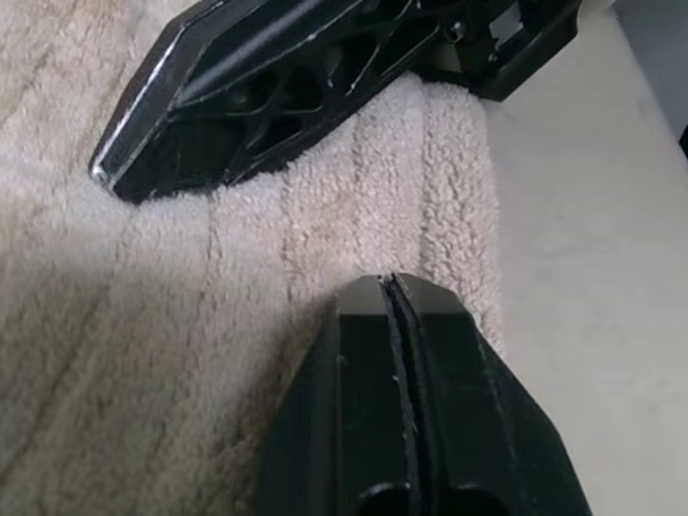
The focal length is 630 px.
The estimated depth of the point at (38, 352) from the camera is 3.0 inches.
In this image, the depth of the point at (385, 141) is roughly 4.6 inches.
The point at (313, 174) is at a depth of 4.3 inches.
